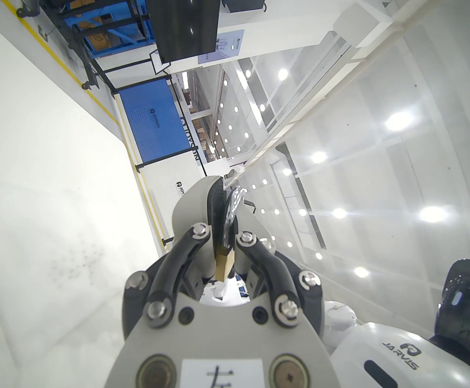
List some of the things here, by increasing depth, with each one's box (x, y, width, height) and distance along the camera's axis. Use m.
1. cardboard box: [70, 0, 41, 51], 2.146 m
2. blue metal rack: [64, 0, 91, 58], 2.183 m
3. blue white poster: [198, 30, 46, 34], 2.908 m
4. blue banner panel: [120, 79, 71, 84], 3.113 m

